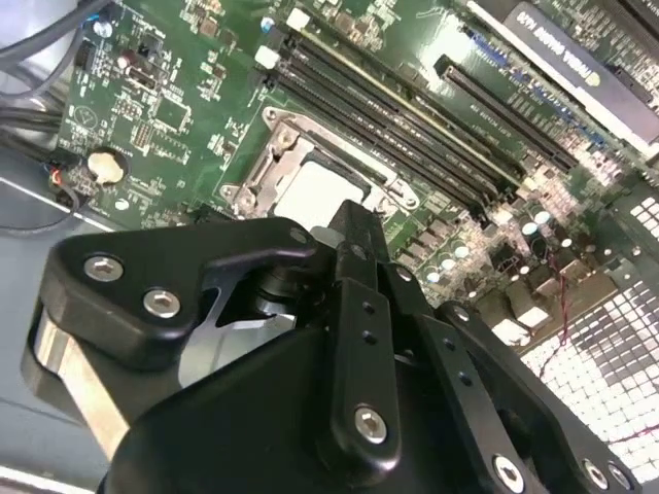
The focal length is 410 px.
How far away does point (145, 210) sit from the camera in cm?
25.9

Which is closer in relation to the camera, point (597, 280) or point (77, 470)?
point (77, 470)

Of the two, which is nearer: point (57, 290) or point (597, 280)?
point (57, 290)

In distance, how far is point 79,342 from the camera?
68 millimetres

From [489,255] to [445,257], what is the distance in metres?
0.03

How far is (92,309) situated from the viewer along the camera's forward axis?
65 millimetres

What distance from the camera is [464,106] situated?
0.21m

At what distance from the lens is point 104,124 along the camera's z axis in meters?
0.23

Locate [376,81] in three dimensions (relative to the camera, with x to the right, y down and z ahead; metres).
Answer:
(0.024, -0.081, 0.201)

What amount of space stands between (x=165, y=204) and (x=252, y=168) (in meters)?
0.07

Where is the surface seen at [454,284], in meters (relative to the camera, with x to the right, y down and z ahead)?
(0.088, 0.028, 0.283)

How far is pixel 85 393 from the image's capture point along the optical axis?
6.8 centimetres

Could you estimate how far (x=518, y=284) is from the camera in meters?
0.27

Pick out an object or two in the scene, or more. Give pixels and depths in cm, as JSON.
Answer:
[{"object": "cpu", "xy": [314, 190], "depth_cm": 23.4}]

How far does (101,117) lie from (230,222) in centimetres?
17.1

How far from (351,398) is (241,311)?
0.162 feet

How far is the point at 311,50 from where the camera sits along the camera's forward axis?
0.631 ft

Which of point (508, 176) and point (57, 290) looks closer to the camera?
point (57, 290)
